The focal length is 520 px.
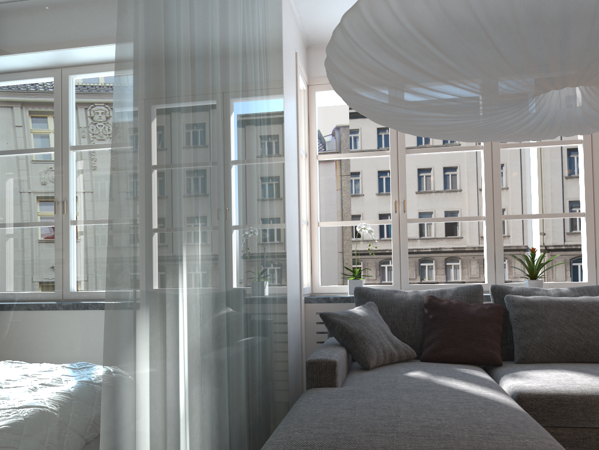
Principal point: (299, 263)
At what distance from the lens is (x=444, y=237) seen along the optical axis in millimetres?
57119

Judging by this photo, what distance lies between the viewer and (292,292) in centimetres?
329

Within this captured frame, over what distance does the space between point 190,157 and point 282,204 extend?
1435 millimetres

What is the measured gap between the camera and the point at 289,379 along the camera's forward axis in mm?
3130

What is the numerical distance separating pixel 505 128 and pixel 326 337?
223cm

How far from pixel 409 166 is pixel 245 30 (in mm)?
58876

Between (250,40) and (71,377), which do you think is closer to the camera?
(71,377)

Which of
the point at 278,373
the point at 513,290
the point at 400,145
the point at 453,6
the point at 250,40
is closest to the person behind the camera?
the point at 453,6

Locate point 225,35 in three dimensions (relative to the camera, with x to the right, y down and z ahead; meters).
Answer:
(-0.29, -0.90, 2.04)

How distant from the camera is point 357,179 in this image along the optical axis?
202 feet

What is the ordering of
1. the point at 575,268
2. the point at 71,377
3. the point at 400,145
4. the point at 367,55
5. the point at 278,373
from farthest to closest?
1. the point at 575,268
2. the point at 400,145
3. the point at 278,373
4. the point at 367,55
5. the point at 71,377

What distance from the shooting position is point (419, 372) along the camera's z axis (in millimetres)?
2681

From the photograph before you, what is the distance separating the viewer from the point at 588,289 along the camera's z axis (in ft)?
10.5

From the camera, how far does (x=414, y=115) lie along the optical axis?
65.8 inches

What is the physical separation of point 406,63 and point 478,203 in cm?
5754

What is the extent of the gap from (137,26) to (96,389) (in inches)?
35.3

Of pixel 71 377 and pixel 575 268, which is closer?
pixel 71 377

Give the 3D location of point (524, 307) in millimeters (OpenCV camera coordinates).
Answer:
(1332, 260, 3063)

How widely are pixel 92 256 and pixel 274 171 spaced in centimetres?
185

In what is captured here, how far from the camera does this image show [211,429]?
5.83 ft

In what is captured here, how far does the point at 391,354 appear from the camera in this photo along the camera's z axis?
2.95 metres

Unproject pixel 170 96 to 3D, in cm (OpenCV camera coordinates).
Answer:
(-38, -49, 151)

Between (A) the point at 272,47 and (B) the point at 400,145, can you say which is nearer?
(A) the point at 272,47
